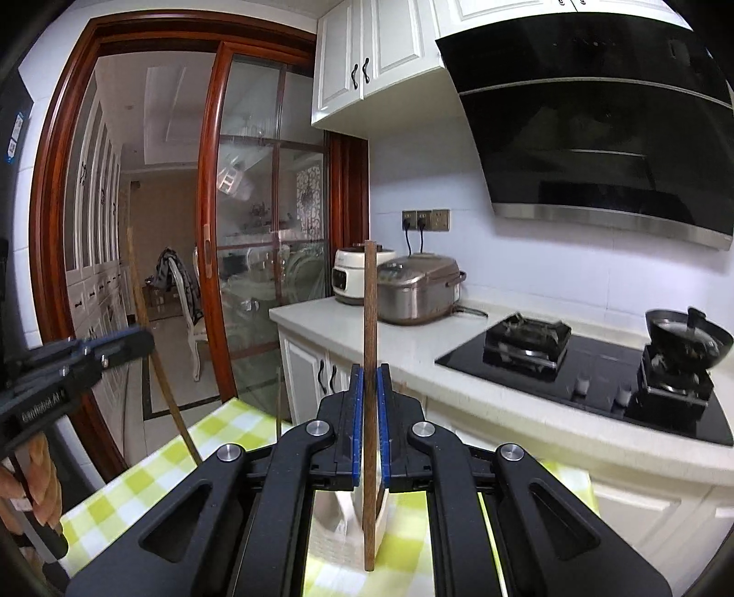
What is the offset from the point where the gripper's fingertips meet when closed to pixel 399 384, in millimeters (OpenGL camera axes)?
(72, -155, -525)

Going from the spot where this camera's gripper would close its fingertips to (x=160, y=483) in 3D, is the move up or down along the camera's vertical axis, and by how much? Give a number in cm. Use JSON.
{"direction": "down", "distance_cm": 28.5}

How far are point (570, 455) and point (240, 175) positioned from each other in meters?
1.450

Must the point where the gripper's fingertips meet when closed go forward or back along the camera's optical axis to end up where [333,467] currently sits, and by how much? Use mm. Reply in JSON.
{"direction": "back", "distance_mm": 63}

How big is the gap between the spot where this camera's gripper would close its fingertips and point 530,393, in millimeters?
494

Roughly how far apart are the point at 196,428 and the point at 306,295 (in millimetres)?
1031

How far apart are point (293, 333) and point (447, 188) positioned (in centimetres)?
85.6

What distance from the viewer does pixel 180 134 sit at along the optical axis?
2.819 m

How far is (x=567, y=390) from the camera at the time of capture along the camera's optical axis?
462mm

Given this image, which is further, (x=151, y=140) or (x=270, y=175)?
(x=151, y=140)

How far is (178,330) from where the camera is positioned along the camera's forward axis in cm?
324.1

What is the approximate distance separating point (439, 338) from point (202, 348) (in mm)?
2317

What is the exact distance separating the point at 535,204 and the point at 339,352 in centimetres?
76.3

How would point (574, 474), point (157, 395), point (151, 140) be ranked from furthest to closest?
1. point (151, 140)
2. point (157, 395)
3. point (574, 474)

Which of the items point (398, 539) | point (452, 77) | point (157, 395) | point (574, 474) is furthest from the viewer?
point (157, 395)

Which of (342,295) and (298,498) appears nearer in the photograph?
(298,498)

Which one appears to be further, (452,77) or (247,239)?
(247,239)

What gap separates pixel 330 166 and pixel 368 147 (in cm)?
22.7

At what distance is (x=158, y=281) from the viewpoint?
1.811 m

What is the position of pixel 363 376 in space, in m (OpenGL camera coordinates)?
(-0.002, -0.029, -0.112)

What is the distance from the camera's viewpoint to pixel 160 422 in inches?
56.03

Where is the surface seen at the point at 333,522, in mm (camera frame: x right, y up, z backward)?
(-41, -254, -256)

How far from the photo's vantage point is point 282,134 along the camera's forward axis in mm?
1167

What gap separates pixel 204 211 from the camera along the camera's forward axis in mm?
971

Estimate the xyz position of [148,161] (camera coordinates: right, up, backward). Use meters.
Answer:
(-3.285, 2.117, -2.869)

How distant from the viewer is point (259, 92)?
101.3 cm

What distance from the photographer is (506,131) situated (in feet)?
2.117
